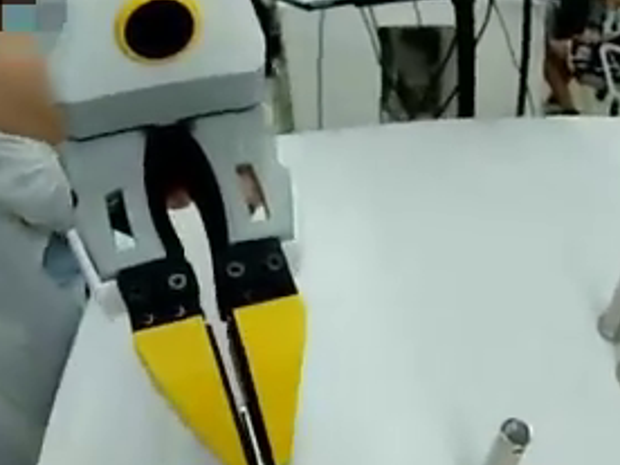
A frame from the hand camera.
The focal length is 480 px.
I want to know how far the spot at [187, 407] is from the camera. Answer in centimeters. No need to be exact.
around 11 centimeters
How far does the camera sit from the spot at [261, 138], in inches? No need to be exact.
around 7 inches
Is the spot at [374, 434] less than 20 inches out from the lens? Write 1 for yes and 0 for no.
1
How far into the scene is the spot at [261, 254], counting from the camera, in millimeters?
around 141 millimeters
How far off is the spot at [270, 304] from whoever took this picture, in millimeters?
around 131 millimeters
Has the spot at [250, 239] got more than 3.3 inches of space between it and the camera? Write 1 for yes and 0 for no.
1
